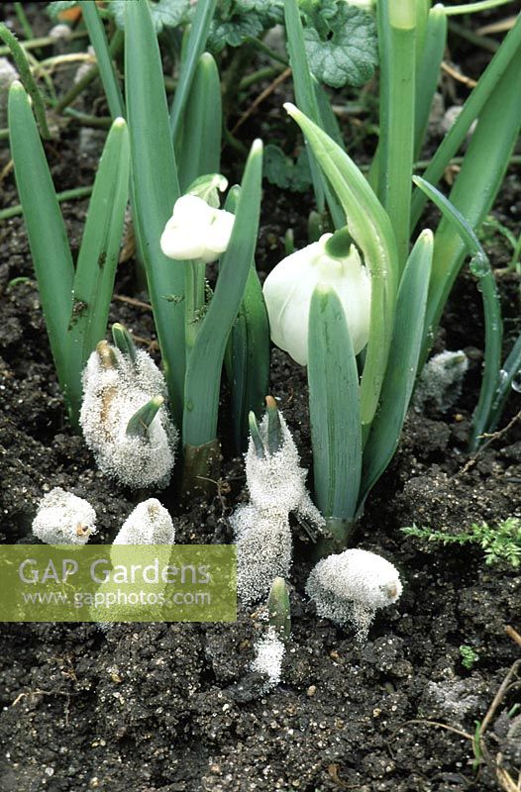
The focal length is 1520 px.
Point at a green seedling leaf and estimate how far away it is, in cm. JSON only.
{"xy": [42, 228], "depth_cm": 40.8}
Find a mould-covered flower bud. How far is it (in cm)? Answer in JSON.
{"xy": [354, 588], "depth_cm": 37.8}
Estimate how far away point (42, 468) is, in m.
0.418
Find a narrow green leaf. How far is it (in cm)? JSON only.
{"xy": [373, 252], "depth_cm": 36.0}
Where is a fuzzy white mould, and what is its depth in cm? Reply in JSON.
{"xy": [116, 416], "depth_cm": 40.3}
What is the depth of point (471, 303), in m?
0.490
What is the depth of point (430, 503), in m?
0.403
